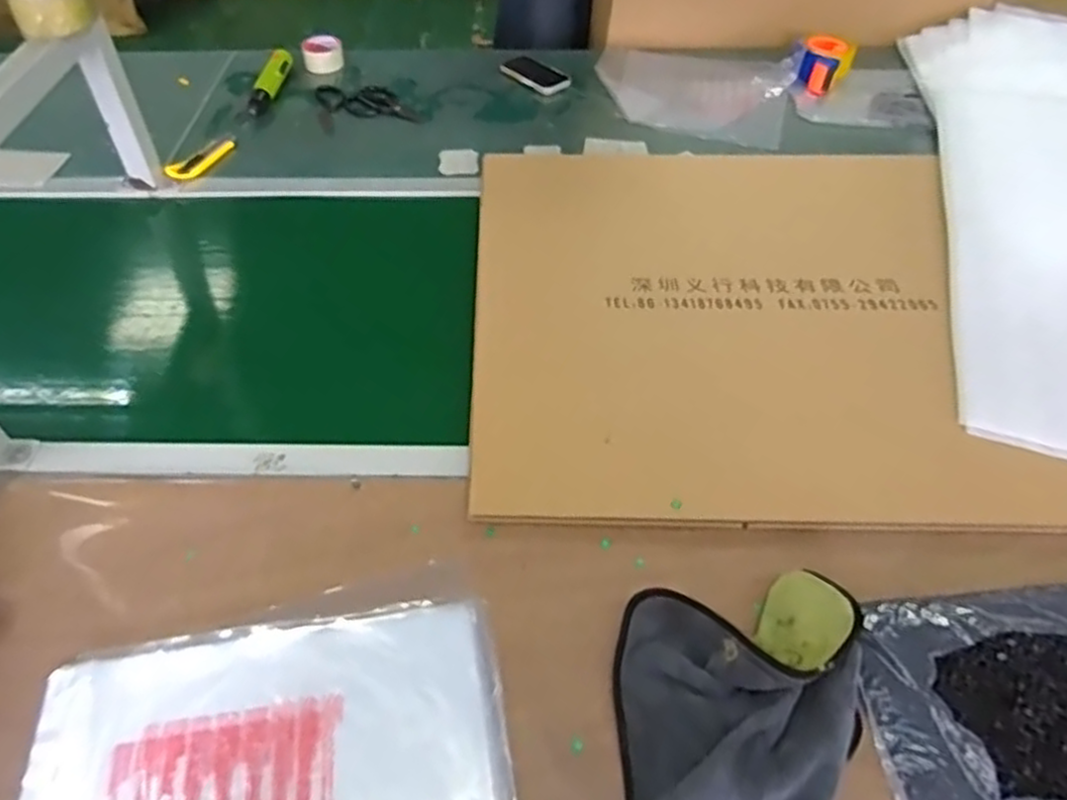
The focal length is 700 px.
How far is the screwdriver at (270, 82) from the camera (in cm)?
141.8
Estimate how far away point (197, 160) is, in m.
1.24
